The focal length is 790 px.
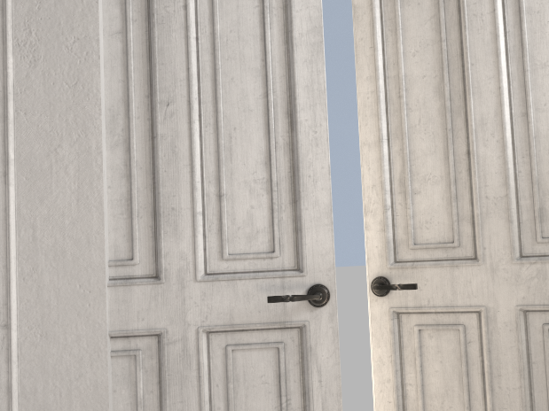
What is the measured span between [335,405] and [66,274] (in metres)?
1.02

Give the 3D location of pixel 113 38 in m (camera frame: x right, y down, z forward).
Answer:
(-0.57, -0.60, 2.85)

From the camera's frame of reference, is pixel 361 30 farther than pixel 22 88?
Yes

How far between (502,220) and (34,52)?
179 centimetres

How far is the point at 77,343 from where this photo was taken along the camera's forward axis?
2764 millimetres

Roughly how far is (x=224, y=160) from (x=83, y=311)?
70 centimetres

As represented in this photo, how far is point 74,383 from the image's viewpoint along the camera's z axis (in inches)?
109

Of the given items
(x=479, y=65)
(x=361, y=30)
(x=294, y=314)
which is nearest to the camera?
(x=294, y=314)

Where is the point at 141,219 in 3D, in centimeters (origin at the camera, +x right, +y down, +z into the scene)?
(-46, 5, 281)

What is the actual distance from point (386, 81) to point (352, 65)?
132 feet

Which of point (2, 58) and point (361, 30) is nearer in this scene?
point (2, 58)

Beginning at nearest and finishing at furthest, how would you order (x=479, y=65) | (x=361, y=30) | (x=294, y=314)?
(x=294, y=314) → (x=479, y=65) → (x=361, y=30)

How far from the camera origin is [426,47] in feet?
9.96

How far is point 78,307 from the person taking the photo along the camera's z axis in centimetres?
277

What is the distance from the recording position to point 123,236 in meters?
2.81

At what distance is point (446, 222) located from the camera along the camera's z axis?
2.98 meters

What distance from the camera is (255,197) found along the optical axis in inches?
109

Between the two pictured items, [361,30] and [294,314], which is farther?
[361,30]

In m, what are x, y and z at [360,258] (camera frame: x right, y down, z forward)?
(4.84, 2.96, 44.07)

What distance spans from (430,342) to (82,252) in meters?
1.33

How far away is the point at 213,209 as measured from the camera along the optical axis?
279 centimetres

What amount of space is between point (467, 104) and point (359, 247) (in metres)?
41.4

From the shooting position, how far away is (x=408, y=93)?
3066 mm
